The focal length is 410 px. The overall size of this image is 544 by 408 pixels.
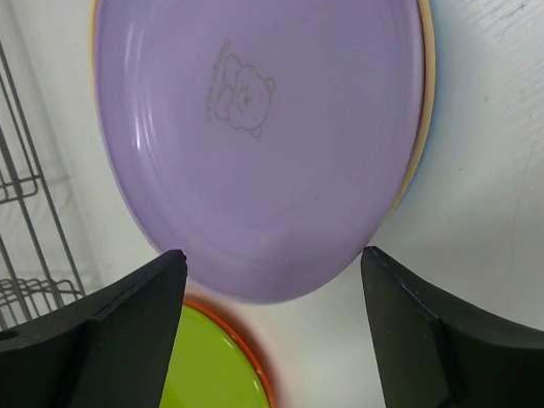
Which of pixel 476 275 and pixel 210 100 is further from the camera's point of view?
pixel 210 100

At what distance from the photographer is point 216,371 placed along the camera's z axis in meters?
0.322

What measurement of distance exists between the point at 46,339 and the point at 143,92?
0.663 ft

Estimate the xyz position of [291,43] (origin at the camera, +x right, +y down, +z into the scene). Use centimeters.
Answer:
(0.9, -7.8, 19.7)

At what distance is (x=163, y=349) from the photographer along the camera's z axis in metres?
0.124

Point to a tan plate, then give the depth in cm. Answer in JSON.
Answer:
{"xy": [430, 76], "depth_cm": 16.0}

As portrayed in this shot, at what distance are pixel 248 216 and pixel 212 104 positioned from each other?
0.066 metres

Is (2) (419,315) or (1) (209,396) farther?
(1) (209,396)

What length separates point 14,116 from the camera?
1.315 feet

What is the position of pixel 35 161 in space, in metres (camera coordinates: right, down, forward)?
(-0.228, -0.041, 0.400)

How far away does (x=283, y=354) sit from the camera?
0.290 m

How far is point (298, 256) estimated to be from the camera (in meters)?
0.214

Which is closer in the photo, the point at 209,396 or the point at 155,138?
the point at 155,138

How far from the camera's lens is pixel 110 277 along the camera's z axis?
0.389 meters

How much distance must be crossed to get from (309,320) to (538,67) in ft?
0.621

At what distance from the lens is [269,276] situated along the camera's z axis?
216mm

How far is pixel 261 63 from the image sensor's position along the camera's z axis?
0.209m

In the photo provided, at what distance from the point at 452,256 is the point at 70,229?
35.1cm
